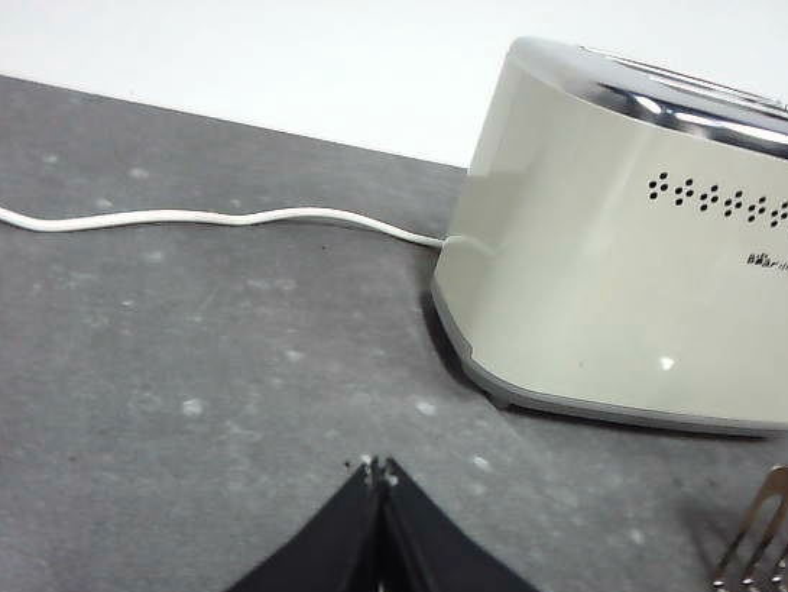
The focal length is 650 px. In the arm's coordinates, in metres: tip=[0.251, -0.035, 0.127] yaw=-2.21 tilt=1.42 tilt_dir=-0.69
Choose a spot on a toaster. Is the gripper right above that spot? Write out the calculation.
Toaster: at (629, 274)
Where the gripper would land: below the picture
Gap right in the picture ≈ 0.128 m
Gap up in the picture ≈ 0.192 m
Picture right, in the arm's axes = (cos(yaw), sin(yaw)) = (cos(-2.21), sin(-2.21)) = (-0.597, -0.803)
Picture up, in the arm's axes = (-sin(yaw), cos(yaw)) = (0.803, -0.597)
Move = gap right × picture right + gap up × picture up = 0.128 × (-0.597, -0.803) + 0.192 × (0.803, -0.597) = (0.078, -0.217) m
Target = tip + move = (0.251, -0.035) + (0.078, -0.217) = (0.329, -0.252) m
Distance to move = √(0.078² + (-0.217)²) = 0.231 m
Lined up (within 0.02 m)? 0.231 ≥ 0.02, so no
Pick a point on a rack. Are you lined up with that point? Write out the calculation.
Rack: at (774, 542)
Where the gripper would land: below the picture
Gap right in the picture ≈ 0.242 m
Gap up in the picture ≈ 0.145 m
Picture right, in the arm's axes = (cos(yaw), sin(yaw)) = (cos(-2.21), sin(-2.21)) = (-0.597, -0.803)
Picture up, in the arm's axes = (-sin(yaw), cos(yaw)) = (0.803, -0.597)
Move = gap right × picture right + gap up × picture up = 0.242 × (-0.597, -0.803) + 0.145 × (0.803, -0.597) = (-0.028, -0.281) m
Target = tip + move = (0.251, -0.035) + (-0.028, -0.281) = (0.223, -0.316) m
Distance to move = √((-0.028)² + (-0.281)²) = 0.282 m
Lined up (within 0.02 m)? 0.282 ≥ 0.02, so no
